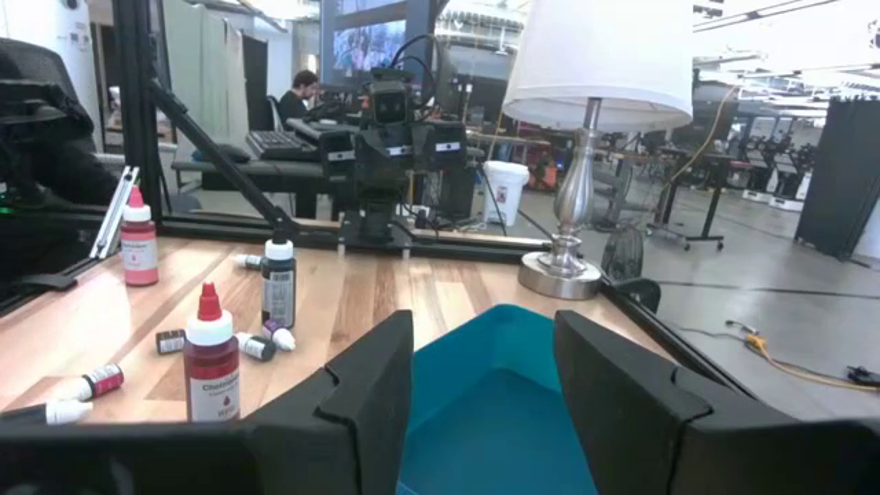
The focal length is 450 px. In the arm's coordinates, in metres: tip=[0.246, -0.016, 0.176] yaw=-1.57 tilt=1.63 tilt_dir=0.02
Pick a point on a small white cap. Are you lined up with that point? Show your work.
Small white cap: at (65, 411)
Spot straight below the gripper: below the image
Error right in the image ≈ -0.246 m
Error up in the image ≈ 0.164 m
Image right, in the arm's axes = (cos(yaw), sin(yaw)) = (cos(-1.57), sin(-1.57)) = (0.001, -1.000)
Image up, in the arm's axes = (-sin(yaw), cos(yaw)) = (1.000, 0.001)
Move = error right · image right + error up · image up = -0.246 · (0.001, -1.000) + 0.164 · (1.000, 0.001) = (0.164, 0.246) m
Goal = tip + move = (0.246, -0.016) + (0.164, 0.246) = (0.410, 0.230) m
Distance to move = √(0.164² + 0.246²) = 0.296 m
Lined up (within 0.02 m)? 0.296 ≥ 0.02, so no
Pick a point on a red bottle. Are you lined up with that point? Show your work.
Red bottle: at (212, 344)
Spot straight below the gripper: below the image
Error right in the image ≈ -0.143 m
Error up in the image ≈ 0.161 m
Image right, in the arm's axes = (cos(yaw), sin(yaw)) = (cos(-1.57), sin(-1.57)) = (0.001, -1.000)
Image up, in the arm's axes = (-sin(yaw), cos(yaw)) = (1.000, 0.001)
Move = error right · image right + error up · image up = -0.143 · (0.001, -1.000) + 0.161 · (1.000, 0.001) = (0.161, 0.143) m
Goal = tip + move = (0.246, -0.016) + (0.161, 0.143) = (0.407, 0.127) m
Distance to move = √(0.161² + 0.143²) = 0.215 m
Lined up (within 0.02 m)? 0.215 ≥ 0.02, so no
